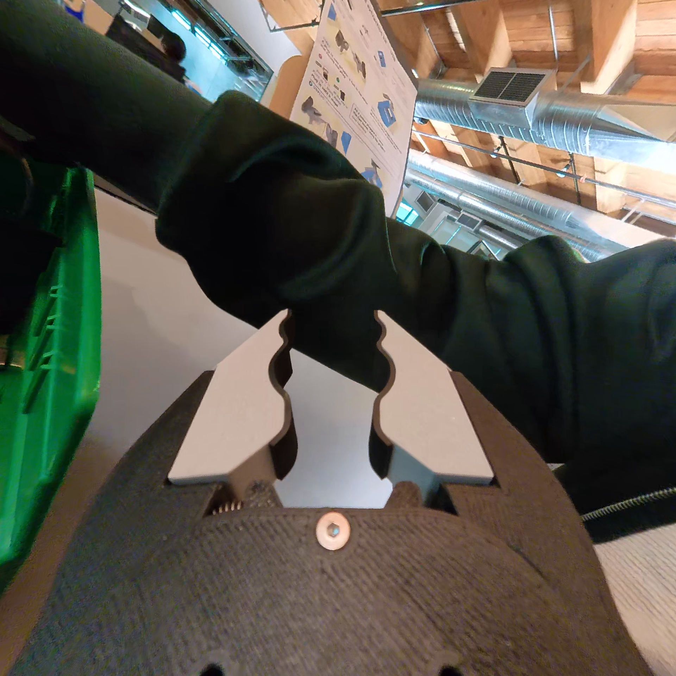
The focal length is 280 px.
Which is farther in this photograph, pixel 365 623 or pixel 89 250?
pixel 89 250

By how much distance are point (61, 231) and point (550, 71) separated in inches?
148.38

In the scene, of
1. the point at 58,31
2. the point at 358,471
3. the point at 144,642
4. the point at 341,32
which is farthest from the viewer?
the point at 341,32

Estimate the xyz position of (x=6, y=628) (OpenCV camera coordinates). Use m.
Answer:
(-0.119, 0.104, 0.102)

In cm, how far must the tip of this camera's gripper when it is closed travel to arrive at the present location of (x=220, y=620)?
12.6

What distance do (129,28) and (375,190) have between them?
9.431ft

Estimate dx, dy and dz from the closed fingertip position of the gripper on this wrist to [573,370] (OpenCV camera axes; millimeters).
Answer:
(150, 35, 28)

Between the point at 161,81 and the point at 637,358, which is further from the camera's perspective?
the point at 637,358

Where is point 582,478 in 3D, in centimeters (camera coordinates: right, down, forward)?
(16.4, 9.4, 19.0)

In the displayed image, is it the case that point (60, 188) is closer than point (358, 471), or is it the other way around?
point (60, 188)

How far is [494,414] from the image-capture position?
0.078 metres

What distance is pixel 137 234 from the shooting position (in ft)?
1.272

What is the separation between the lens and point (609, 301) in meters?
0.170

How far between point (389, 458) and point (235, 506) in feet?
0.126

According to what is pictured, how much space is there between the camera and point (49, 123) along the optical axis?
12.9 centimetres

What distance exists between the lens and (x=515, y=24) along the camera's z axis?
2.954 metres

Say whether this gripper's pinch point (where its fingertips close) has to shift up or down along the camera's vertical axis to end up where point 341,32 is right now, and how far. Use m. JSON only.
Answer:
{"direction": "up", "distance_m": 0.493}

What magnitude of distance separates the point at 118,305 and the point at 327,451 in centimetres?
24.1

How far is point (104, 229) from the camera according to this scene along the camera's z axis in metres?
0.347

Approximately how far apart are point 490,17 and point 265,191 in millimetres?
4578

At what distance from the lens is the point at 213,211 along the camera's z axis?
13.8 cm

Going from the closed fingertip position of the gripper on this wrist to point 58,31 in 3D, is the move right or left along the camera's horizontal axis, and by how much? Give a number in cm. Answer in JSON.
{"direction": "left", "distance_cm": 11.6}

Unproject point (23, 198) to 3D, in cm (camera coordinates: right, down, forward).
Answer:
(-19.5, -8.7, 17.6)

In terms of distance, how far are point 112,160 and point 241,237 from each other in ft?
0.226

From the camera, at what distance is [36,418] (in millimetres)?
95

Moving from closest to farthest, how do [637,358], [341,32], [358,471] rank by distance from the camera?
[637,358] < [358,471] < [341,32]

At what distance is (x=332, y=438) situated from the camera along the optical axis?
303 mm
